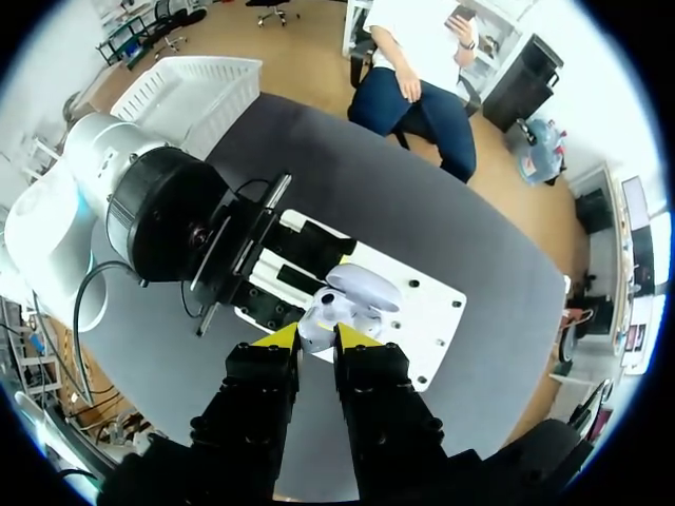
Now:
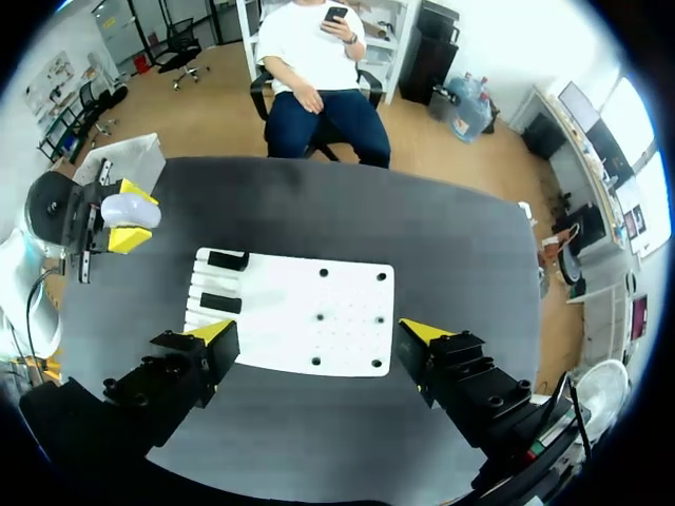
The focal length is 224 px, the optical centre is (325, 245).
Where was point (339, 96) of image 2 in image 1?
[437, 94]
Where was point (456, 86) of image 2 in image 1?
[536, 128]
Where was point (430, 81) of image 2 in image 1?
[515, 112]
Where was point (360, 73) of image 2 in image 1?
[460, 78]
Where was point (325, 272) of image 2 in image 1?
[416, 284]
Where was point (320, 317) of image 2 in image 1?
[397, 325]
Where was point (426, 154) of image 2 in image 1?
[489, 179]
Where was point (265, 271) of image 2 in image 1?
[358, 262]
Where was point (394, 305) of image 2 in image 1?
[455, 333]
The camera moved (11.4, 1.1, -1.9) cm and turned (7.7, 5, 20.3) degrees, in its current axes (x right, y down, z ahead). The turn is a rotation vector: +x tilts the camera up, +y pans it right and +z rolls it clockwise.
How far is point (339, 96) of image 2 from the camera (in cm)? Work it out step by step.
Match in image 1: (437, 94)
Lens distortion: too large to triangulate
Depth by eye ≈ 77.3 cm
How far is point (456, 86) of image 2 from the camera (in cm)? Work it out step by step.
Match in image 1: (536, 128)
Lens distortion: too large to triangulate
Depth by eye ≈ 129.9 cm
